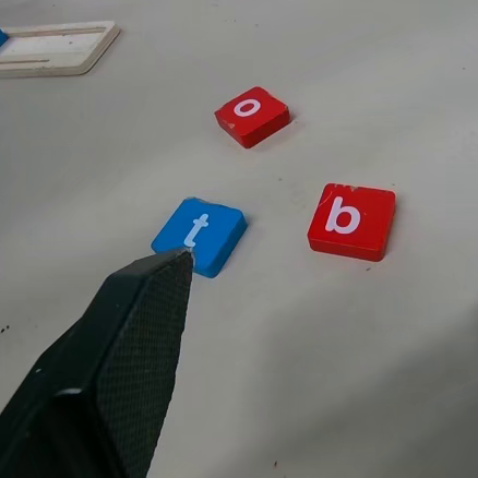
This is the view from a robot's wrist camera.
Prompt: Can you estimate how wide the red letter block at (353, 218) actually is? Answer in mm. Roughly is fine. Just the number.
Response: 30

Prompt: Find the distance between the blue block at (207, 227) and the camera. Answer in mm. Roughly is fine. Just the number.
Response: 180

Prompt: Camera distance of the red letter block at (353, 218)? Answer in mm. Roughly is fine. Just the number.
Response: 170

